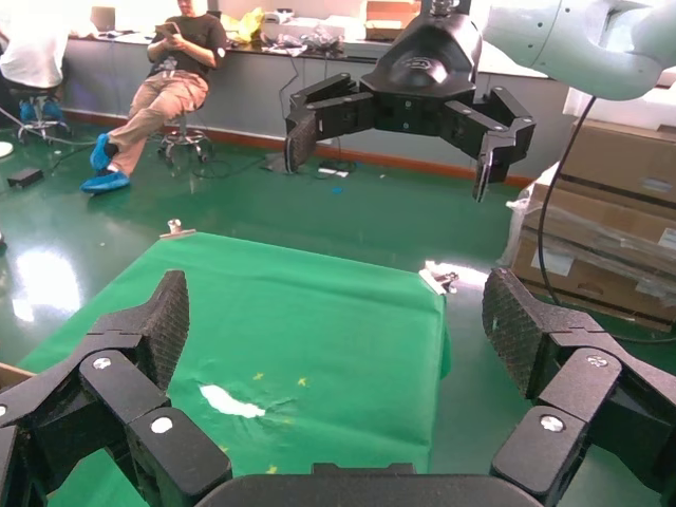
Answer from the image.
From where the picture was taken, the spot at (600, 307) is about 6.2 feet away.
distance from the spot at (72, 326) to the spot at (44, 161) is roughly 9.1 feet
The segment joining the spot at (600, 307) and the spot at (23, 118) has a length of 12.6 feet.
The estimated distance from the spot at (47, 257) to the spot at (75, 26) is 6.9 feet.
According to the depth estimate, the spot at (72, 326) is 2.4 feet from the camera.
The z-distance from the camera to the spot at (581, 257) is 6.0 feet.
